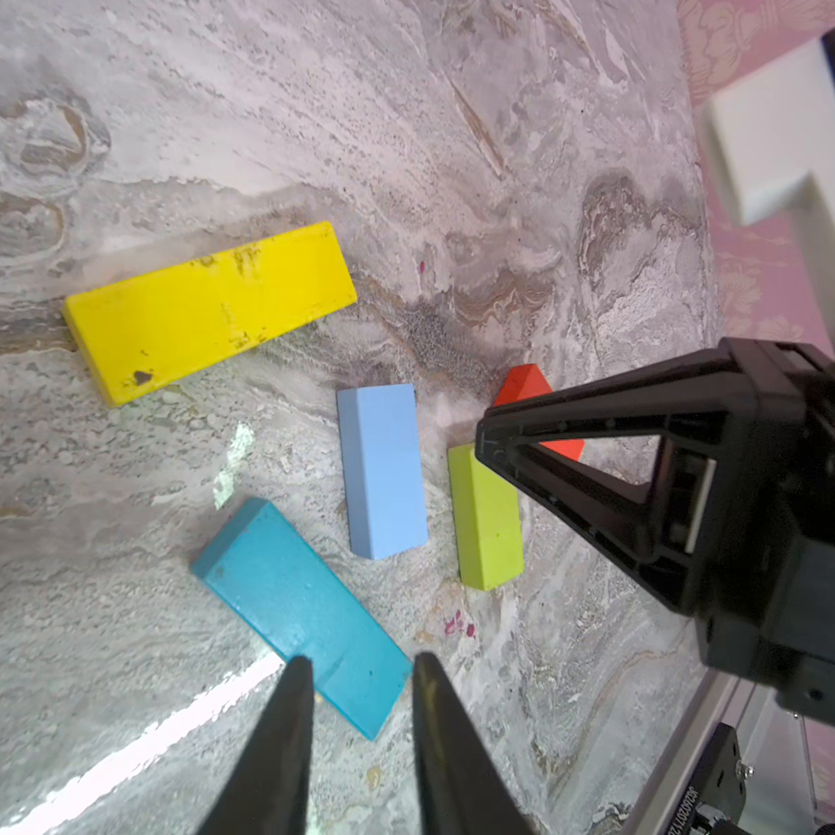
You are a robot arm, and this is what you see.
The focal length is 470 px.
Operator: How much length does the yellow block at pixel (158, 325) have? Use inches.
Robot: 3.5 in
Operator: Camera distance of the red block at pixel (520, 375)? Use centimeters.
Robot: 23.9 cm
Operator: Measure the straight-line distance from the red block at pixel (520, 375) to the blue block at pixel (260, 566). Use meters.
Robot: 0.158 m
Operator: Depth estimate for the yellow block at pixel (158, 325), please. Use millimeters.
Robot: 132 mm
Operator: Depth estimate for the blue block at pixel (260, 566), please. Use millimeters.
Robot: 146 mm
